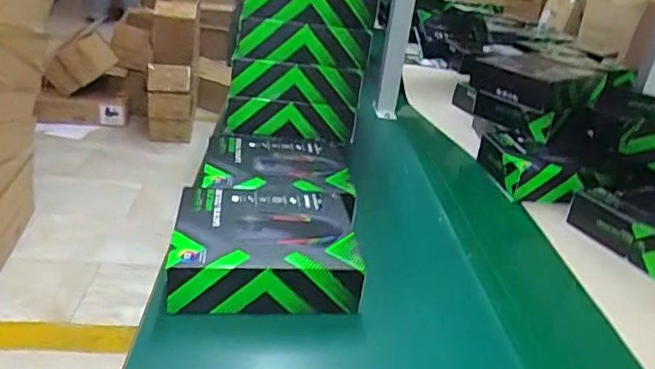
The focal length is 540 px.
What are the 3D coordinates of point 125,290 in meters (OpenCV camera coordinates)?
(-0.594, 0.311, 1.579)

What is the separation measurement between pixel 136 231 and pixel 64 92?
0.949 metres

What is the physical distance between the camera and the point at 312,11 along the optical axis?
70.6 cm

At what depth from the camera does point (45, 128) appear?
239.5cm

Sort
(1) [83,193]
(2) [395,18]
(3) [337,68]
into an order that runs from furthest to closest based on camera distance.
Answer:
(1) [83,193] → (2) [395,18] → (3) [337,68]

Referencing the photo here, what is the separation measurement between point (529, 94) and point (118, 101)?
2.067 metres

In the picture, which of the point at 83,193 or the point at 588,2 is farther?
the point at 588,2

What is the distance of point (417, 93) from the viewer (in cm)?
125.7

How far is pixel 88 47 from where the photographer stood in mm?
2279

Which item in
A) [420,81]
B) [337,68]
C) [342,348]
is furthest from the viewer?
[420,81]

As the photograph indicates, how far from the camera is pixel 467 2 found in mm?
2653

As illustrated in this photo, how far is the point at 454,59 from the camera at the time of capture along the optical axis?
1.355 m

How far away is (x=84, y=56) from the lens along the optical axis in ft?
7.572

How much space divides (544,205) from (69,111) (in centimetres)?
220.9

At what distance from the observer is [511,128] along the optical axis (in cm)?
93.9

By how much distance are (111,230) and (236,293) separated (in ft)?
4.838

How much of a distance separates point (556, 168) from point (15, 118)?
1.534 m

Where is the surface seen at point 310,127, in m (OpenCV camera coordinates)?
(-0.025, -0.082, 0.771)

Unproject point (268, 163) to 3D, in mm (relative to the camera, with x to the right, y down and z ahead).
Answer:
(-78, -28, 708)

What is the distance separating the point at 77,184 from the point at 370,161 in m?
1.441

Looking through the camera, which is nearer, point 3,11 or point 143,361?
point 143,361

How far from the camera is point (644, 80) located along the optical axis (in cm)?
106.8

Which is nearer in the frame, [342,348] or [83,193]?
[342,348]
